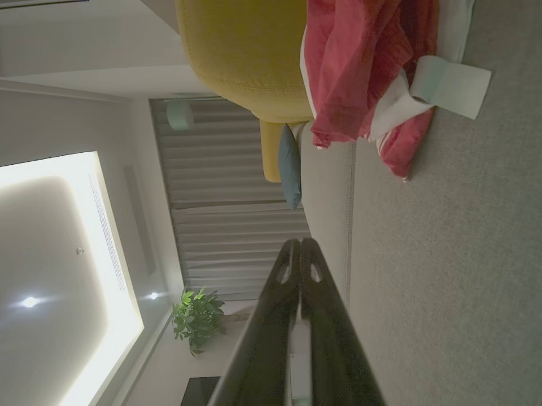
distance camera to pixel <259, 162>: 3.906m
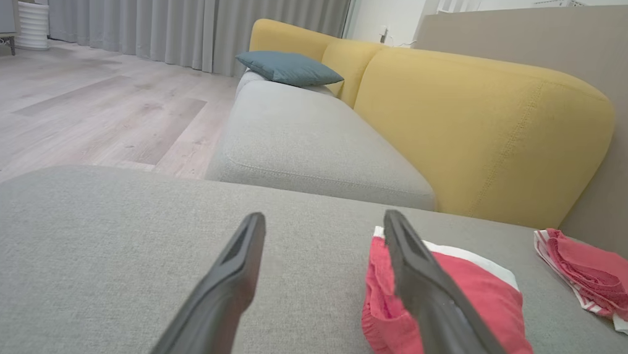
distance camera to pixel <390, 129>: 1.187m
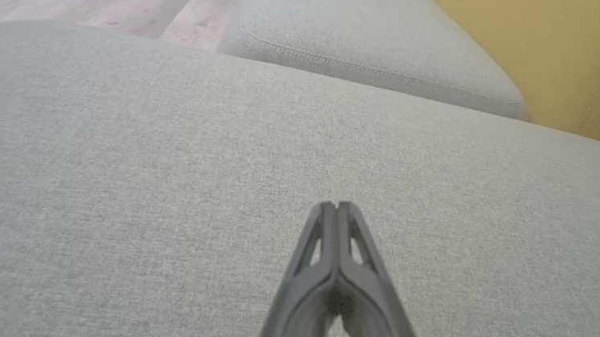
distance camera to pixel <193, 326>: 0.184m
